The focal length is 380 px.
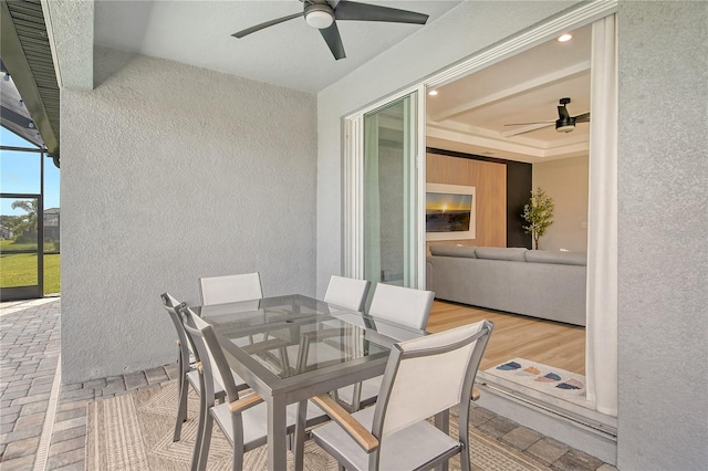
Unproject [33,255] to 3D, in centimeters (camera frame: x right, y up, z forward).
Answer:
(-565, -36, 669)

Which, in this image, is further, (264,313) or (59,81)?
(59,81)

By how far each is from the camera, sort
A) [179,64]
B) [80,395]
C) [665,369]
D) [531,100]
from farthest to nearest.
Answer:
[531,100], [179,64], [80,395], [665,369]

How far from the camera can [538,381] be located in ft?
9.05

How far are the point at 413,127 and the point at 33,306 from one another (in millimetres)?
6651

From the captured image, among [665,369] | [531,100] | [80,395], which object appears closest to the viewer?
[665,369]

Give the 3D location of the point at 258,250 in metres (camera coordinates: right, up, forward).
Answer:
(-1.01, -0.16, 3.99)

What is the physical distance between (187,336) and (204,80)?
9.40 feet

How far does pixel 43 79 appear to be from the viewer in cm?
350

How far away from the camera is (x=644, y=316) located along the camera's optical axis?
1.76 meters

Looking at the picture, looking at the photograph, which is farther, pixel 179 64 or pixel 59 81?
pixel 179 64

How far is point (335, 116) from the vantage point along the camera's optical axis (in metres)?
4.08

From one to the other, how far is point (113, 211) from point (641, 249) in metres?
3.73

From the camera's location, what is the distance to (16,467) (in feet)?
6.57

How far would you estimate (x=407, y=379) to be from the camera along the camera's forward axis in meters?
1.19

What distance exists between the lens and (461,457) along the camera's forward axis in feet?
4.72

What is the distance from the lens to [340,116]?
4012 mm

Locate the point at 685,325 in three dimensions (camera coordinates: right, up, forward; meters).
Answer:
(1.43, -0.39, 1.64)

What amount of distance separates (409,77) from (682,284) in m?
2.31

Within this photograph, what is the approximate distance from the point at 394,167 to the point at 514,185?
19.4 feet

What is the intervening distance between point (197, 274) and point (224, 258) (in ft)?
0.96

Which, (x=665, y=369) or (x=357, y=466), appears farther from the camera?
(x=665, y=369)

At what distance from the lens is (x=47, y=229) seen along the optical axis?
675 centimetres
